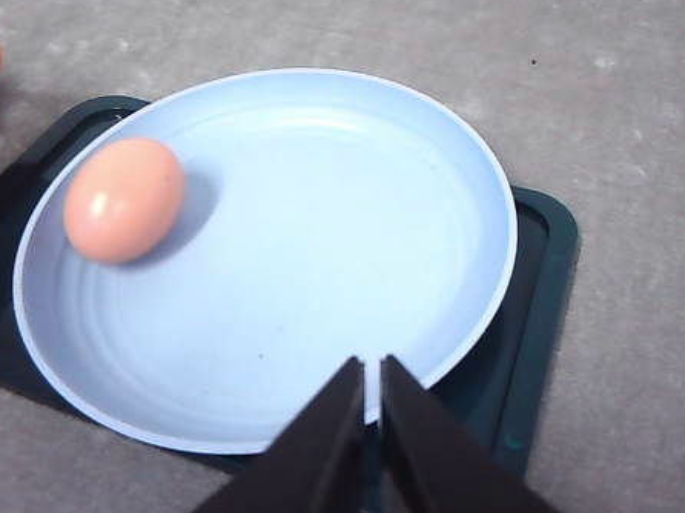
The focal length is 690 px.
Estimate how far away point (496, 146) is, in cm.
35.4
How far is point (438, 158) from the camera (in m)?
0.317
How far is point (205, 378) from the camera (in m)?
0.259
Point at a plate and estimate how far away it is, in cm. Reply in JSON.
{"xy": [344, 228], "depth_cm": 30.6}
